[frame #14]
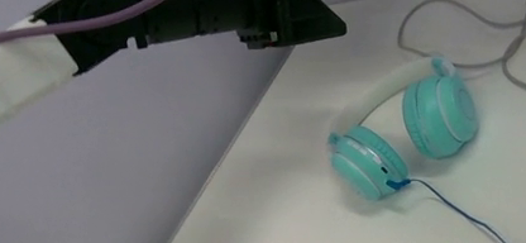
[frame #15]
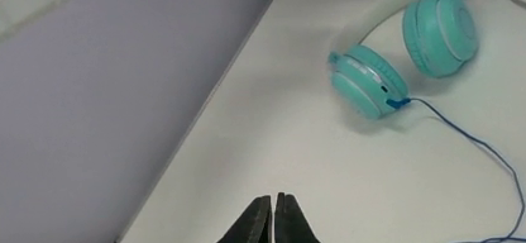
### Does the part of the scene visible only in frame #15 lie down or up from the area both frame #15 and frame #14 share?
down

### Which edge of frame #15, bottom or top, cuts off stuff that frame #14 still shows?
top

